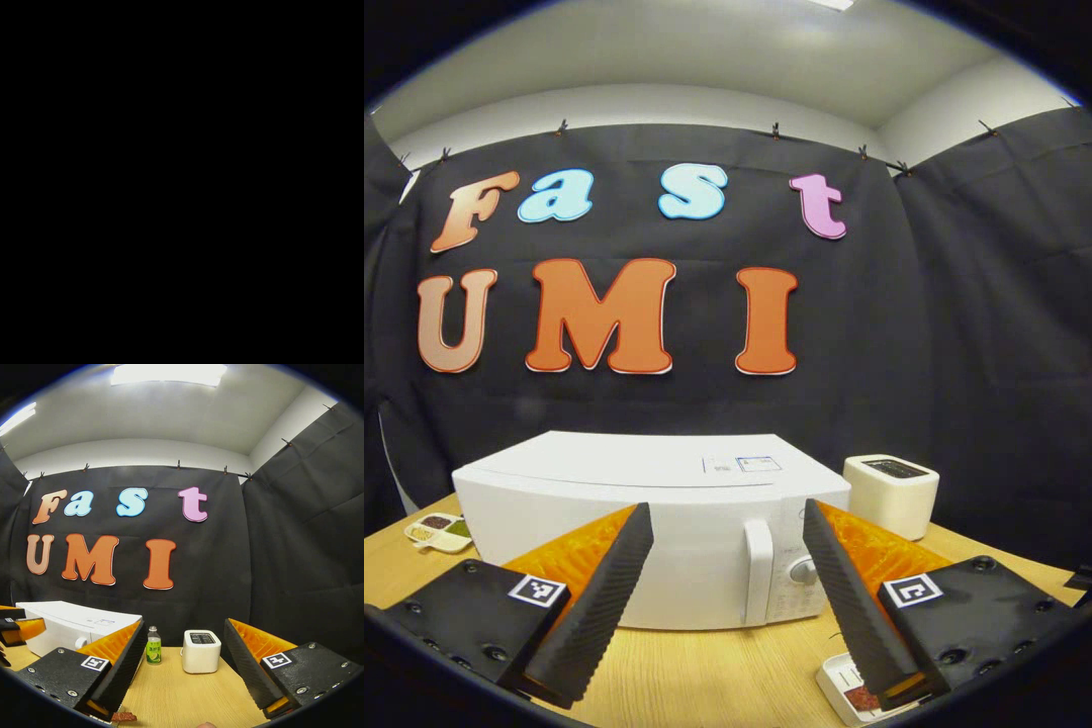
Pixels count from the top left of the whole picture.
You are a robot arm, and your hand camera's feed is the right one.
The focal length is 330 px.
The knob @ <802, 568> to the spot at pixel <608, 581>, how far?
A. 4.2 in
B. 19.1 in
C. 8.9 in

C

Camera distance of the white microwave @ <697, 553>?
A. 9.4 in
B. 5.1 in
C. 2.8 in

A

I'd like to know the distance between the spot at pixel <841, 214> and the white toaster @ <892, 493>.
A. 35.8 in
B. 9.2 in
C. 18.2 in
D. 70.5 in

A

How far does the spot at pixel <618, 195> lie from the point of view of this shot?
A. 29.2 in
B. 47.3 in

A

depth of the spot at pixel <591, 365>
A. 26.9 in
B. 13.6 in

A

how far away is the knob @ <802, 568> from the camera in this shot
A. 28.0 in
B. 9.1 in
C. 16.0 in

B

